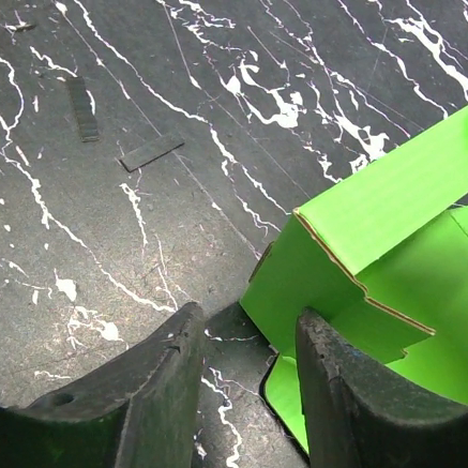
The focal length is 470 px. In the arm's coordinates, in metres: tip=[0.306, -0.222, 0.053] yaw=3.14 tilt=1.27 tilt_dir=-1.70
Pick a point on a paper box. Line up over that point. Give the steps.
Paper box: pixel (413, 272)
Where the gripper would land: (213, 338)
Gap right in the picture ≈ 0.099 m
Gap up in the picture ≈ 0.039 m
Picture right, in the arm's axes = (cos(yaw), sin(yaw)) = (cos(3.14), sin(3.14)) = (-1.000, 0.002)
Picture up, in the arm's axes = (-sin(yaw), cos(yaw)) = (-0.002, -1.000)
Move = gap right * picture right + gap up * picture up = 0.099 * (-1.000, 0.002) + 0.039 * (-0.002, -1.000) = (-0.099, -0.039) m
New position = tip + move = (0.306, -0.222) + (-0.099, -0.039) = (0.207, -0.261) m
Length of the move = sqrt((-0.099)^2 + (-0.039)^2) = 0.106 m
Lined up already (within 0.02 m)? 0.106 >= 0.02, so no
